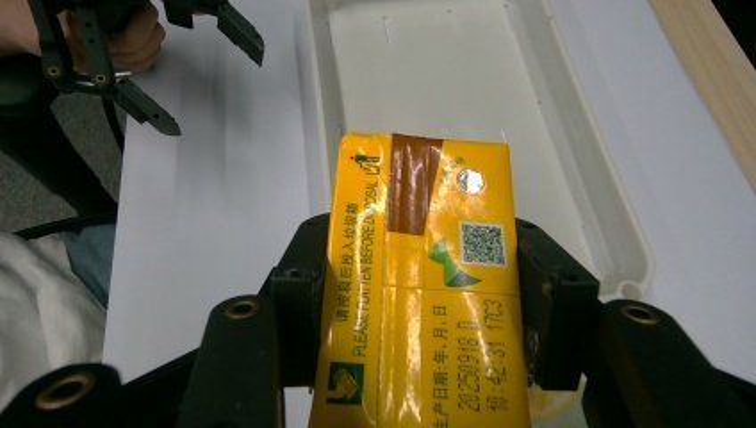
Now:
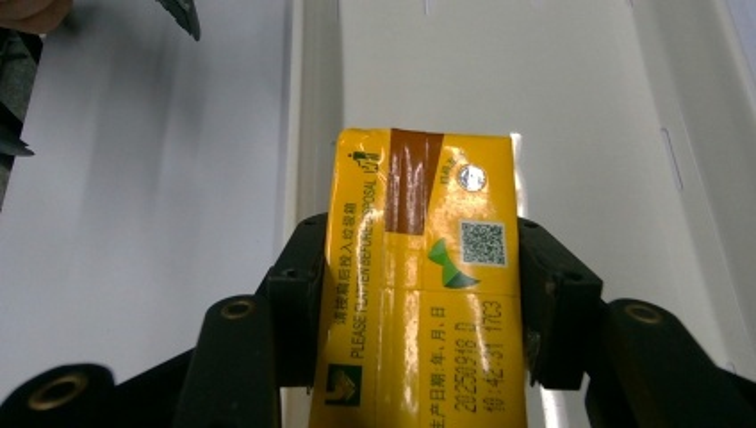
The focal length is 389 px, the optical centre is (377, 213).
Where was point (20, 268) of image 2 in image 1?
[144, 220]
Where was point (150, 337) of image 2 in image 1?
[239, 251]
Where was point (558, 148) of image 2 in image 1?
[481, 116]
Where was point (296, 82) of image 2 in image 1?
[319, 86]
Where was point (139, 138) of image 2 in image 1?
[210, 133]
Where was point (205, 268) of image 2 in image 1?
[268, 207]
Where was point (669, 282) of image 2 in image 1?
[550, 184]
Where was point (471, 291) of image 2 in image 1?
moved
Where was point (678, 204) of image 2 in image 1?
[553, 141]
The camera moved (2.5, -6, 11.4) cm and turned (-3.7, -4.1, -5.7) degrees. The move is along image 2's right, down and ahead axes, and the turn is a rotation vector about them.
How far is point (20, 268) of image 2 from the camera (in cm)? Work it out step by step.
In image 1: (144, 220)
Lens distortion: small
Without the rotation = (144, 220) rotated by (3.7, 4.1, 5.7) degrees = (181, 174)
Shift in x = 181 - 20 = 161 px
Pixels from centre = 181 - 377 = -196 px
Depth = (focal length * move right - pixels from centre * move ahead) / shift = (389 * 2.5 - (-196) * 11.4) / 161 = (972.5 - (-2234.4)) / 161 = 3206.9 / 161 = 19.9 cm
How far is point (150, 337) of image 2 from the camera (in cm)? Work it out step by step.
In image 1: (239, 251)
Lens distortion: small
Without the rotation = (239, 251) rotated by (3.7, 4.1, 5.7) degrees = (268, 213)
Shift in y = 213 - 337 = -124 px
Pixels from centre = 213 - 213 = 0 px
Depth = (focal length * move down - pixels from centre * move ahead) / shift = (389 * (-6) - 0 * 11.4) / (-124) = (-2334 - 0) / (-124) = -2334 / (-124) = 18.8 cm
